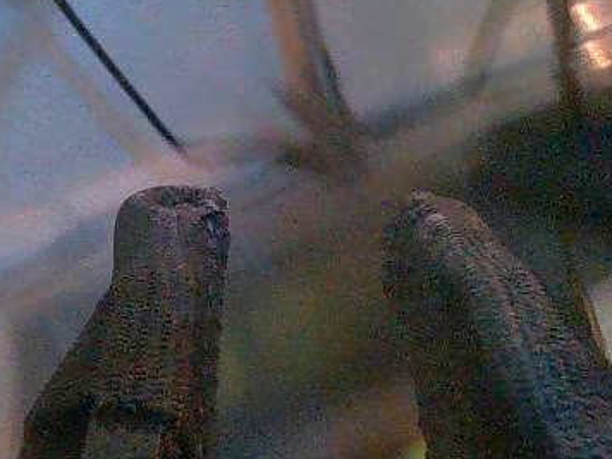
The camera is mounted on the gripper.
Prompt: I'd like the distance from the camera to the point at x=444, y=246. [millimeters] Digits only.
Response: 87

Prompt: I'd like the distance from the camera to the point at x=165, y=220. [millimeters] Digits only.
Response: 91

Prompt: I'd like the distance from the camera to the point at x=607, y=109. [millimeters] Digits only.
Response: 543

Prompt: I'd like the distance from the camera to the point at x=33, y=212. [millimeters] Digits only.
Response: 507

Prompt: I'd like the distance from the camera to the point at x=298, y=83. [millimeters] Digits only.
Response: 535

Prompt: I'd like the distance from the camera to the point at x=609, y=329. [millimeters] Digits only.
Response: 470

